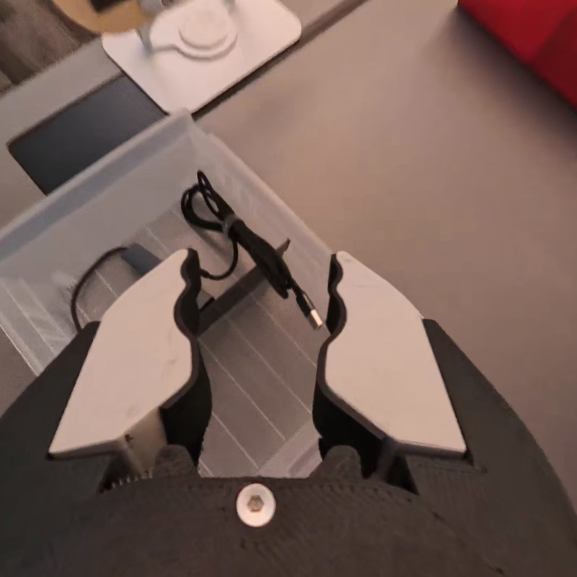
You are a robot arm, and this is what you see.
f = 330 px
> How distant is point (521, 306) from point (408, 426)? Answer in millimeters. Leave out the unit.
382
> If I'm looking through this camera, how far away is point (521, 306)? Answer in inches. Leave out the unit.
14.8
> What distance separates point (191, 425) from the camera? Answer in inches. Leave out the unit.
2.9
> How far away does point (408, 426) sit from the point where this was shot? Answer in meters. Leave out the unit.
0.068
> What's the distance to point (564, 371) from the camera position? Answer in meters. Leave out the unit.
0.365
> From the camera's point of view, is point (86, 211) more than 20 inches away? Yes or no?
No
